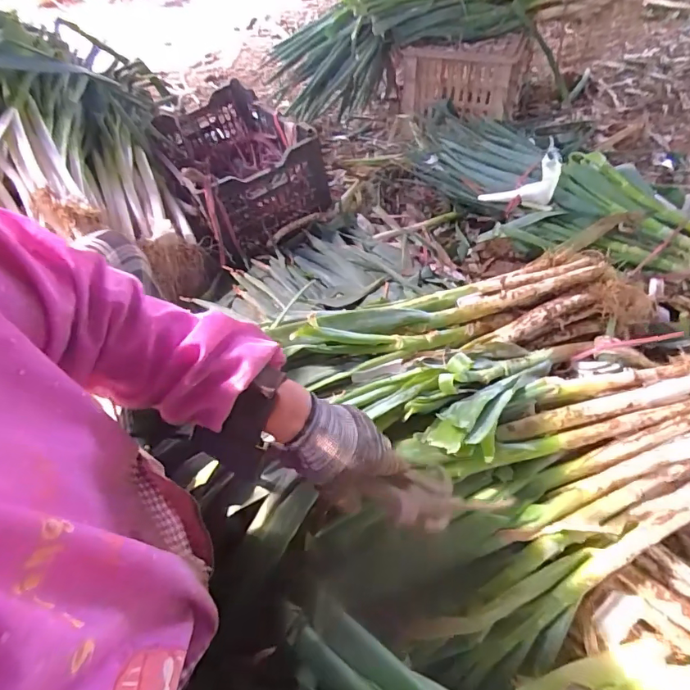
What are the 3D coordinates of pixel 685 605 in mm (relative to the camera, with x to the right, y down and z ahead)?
(448, 342, 604)

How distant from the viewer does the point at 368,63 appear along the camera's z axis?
135.8 cm

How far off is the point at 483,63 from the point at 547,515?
1.220 m

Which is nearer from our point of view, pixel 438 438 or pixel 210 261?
pixel 438 438

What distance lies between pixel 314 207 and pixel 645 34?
1665mm

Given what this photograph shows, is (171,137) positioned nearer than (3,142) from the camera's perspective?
No

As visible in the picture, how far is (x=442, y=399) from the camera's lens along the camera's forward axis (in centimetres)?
61.6

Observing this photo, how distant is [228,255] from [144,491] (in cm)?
79.2

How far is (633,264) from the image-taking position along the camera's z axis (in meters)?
1.010

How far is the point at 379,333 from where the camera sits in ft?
2.434

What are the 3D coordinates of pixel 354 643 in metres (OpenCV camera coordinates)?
(0.009, 0.273, 0.420)

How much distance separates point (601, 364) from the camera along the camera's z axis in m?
0.783

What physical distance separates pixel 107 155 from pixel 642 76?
180.6cm

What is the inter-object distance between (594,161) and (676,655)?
940mm

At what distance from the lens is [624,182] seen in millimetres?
1003

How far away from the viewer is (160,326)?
14.89 inches

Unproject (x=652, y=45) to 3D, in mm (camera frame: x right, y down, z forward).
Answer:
(1194, -1162, 1781)

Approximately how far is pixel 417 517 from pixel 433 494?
30mm

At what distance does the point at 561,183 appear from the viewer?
3.495 feet

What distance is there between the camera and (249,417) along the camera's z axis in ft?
1.315

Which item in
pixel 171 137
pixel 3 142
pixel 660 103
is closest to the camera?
pixel 3 142

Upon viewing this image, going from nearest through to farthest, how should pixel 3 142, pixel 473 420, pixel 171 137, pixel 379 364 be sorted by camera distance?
pixel 473 420 → pixel 379 364 → pixel 3 142 → pixel 171 137
